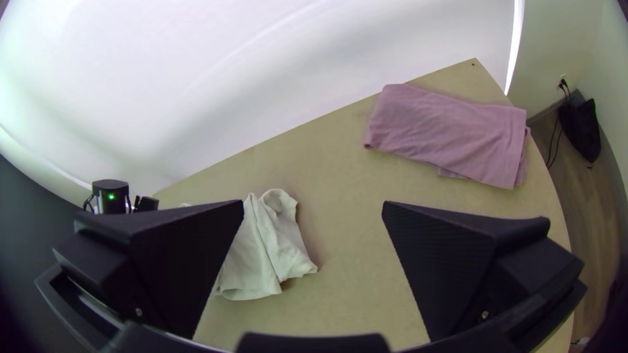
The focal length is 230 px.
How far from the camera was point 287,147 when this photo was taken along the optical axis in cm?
52.5

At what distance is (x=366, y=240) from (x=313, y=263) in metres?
0.102

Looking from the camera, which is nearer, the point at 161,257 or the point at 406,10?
the point at 161,257

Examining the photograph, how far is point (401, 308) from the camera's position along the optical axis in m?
0.269

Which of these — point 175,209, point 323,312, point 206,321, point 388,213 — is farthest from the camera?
point 206,321

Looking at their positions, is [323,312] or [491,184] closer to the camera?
[491,184]

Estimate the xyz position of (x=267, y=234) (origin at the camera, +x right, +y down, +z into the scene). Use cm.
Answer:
(-8.8, 15.7, 39.1)

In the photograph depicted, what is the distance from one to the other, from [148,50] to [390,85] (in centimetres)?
51.7

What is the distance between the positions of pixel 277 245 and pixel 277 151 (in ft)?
0.758

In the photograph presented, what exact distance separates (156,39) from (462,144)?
61.0 cm

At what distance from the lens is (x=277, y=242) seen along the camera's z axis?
1.230 ft

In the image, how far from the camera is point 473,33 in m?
0.407

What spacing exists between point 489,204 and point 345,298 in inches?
11.28

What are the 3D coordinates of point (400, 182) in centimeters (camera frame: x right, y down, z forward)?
(14.9, 5.7, 36.9)

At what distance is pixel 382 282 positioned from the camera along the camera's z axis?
1.002ft

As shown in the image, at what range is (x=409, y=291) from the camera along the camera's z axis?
0.279 meters

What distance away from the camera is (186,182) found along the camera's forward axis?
2.215 feet

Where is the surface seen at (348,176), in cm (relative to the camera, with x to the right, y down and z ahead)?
(6.4, 5.1, 42.1)

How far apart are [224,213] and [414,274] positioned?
0.081m

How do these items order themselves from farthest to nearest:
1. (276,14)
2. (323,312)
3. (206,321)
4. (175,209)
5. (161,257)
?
(206,321) > (276,14) > (323,312) > (175,209) > (161,257)

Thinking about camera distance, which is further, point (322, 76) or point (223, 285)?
point (322, 76)

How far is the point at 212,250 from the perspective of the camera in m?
0.074

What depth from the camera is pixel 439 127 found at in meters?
0.343
